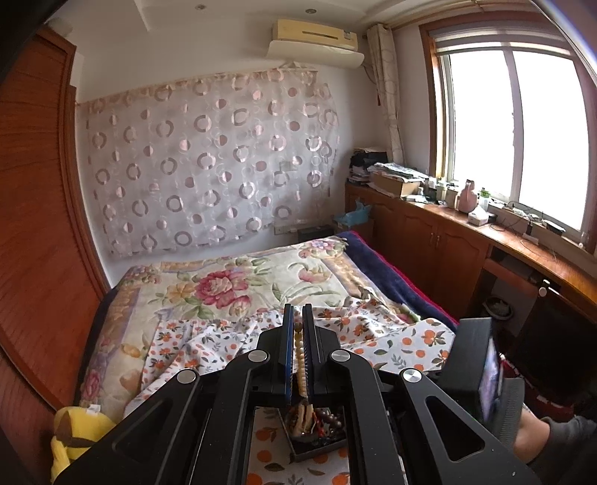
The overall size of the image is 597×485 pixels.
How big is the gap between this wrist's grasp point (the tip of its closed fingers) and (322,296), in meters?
0.858

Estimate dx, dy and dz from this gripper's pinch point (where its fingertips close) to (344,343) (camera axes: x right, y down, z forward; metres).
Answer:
(0.152, 0.260, 0.579)

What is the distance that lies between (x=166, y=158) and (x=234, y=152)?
573 millimetres

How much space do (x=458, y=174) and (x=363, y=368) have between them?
2040 mm

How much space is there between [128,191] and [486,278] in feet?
8.881

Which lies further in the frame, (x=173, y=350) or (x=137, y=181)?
(x=137, y=181)

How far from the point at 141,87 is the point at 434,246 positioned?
2535mm

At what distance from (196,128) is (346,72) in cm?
149.7

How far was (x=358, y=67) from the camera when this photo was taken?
1.629 metres

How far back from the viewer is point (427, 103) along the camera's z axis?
1.390 m

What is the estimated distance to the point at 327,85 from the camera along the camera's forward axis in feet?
5.521

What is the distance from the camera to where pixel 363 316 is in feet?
2.466

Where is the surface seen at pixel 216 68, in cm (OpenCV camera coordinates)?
(-66.4, -150.7, 132.7)

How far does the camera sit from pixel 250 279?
1.098 m

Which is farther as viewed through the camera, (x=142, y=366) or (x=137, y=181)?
(x=137, y=181)

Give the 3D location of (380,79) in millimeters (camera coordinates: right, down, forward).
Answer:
(752, -1598, 1550)

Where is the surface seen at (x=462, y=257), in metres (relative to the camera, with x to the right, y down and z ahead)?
(0.991, 0.024, 1.133)

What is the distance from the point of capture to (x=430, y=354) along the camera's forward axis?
368 mm

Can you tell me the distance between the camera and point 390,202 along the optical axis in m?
1.653

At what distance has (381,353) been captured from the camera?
389 mm

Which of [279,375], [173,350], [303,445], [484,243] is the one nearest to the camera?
[279,375]

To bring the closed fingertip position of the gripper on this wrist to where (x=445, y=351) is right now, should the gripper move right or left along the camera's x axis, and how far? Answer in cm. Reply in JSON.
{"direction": "right", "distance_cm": 30.0}

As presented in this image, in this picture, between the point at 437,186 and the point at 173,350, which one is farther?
the point at 437,186

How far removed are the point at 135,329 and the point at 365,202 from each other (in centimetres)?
191.1

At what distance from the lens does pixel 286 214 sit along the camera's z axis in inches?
82.30

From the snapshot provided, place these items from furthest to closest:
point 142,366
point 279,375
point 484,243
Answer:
point 484,243, point 142,366, point 279,375

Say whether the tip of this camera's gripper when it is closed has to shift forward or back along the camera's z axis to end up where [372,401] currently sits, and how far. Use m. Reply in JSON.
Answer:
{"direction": "back", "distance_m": 0.077}
